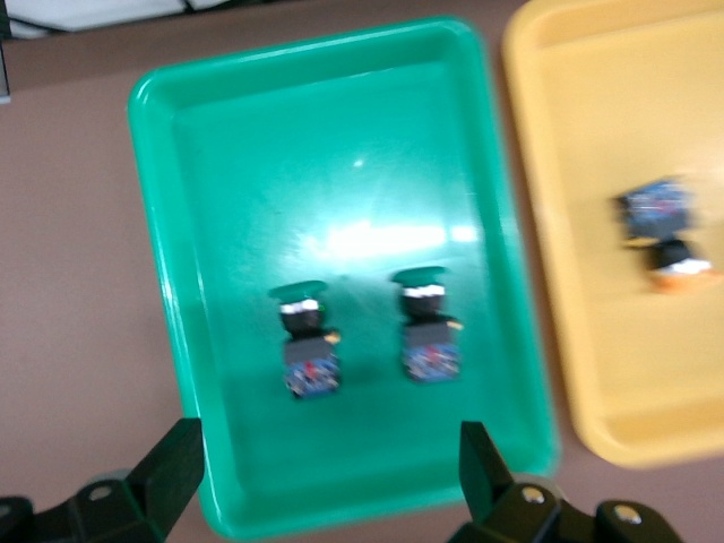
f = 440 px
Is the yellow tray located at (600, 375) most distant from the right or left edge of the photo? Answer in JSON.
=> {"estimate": "left"}
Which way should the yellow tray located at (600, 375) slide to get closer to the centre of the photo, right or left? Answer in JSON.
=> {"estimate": "left"}
